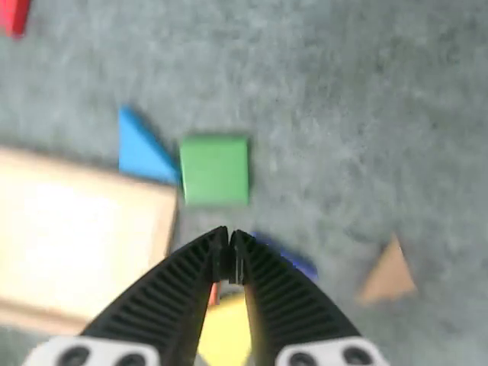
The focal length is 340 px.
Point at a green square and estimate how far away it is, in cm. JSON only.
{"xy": [214, 160], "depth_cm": 18.1}
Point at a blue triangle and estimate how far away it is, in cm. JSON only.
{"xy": [142, 158], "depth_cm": 18.2}
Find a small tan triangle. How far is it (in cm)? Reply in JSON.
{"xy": [389, 281], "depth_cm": 20.4}
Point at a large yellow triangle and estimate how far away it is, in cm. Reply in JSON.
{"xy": [224, 346], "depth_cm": 22.7}
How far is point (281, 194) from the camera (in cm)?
19.5
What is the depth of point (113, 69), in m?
0.175
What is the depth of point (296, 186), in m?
0.193
